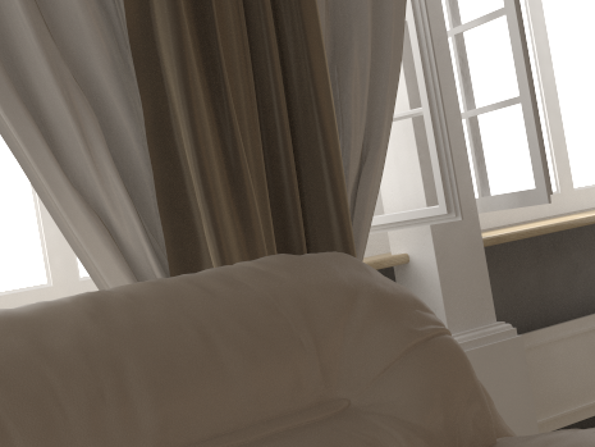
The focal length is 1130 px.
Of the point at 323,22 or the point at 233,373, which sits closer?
the point at 233,373

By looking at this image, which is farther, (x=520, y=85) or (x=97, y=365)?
(x=520, y=85)

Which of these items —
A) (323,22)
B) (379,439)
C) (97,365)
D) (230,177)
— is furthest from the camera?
(323,22)

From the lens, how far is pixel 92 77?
7.91ft

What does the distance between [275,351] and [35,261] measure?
5.55 ft

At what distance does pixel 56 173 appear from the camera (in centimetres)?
232

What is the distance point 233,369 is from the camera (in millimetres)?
1640

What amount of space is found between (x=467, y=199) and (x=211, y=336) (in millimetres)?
1909

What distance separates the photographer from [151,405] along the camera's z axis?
5.07 ft

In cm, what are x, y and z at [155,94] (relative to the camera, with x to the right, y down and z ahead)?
(-30, -27, 239)

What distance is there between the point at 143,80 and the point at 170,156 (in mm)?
170

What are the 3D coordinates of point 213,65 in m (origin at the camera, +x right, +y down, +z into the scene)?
(-0.18, -0.34, 2.45)

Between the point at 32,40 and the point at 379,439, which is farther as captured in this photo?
the point at 32,40

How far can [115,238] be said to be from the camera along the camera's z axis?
241 centimetres

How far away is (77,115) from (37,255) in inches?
37.6

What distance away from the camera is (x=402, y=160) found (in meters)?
3.41

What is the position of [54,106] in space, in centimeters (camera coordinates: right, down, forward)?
(-50, -24, 233)

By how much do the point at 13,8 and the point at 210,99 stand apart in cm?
45

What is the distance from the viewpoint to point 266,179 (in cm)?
259

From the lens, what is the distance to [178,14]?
92.8 inches

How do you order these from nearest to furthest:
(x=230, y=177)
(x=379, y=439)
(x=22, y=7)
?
(x=379, y=439) → (x=22, y=7) → (x=230, y=177)

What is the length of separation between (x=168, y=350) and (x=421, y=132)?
1891mm

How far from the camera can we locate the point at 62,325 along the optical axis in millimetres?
1611
